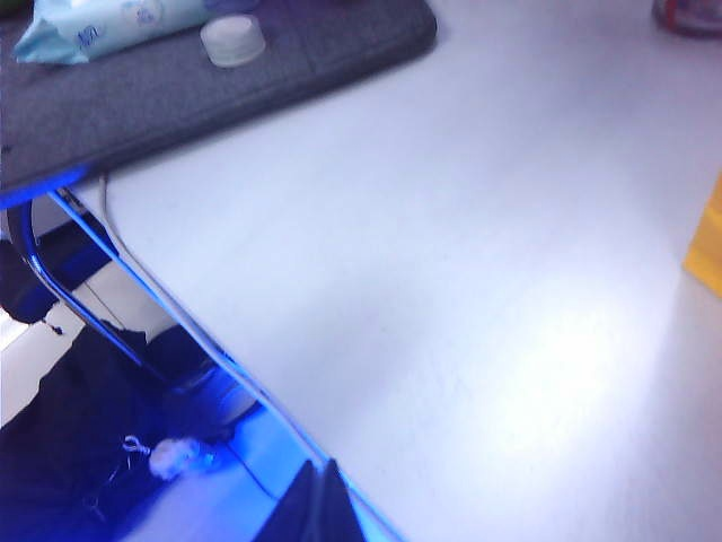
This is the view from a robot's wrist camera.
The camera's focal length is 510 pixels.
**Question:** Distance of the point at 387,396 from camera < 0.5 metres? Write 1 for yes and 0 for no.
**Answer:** 1

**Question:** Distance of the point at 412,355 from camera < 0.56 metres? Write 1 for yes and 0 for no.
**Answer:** 1

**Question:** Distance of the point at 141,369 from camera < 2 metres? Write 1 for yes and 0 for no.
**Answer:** 1

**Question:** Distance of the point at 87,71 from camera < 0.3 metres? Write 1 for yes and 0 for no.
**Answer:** 0

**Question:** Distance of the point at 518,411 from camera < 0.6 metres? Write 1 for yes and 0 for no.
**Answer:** 1

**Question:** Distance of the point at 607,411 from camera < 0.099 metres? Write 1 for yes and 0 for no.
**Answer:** 0

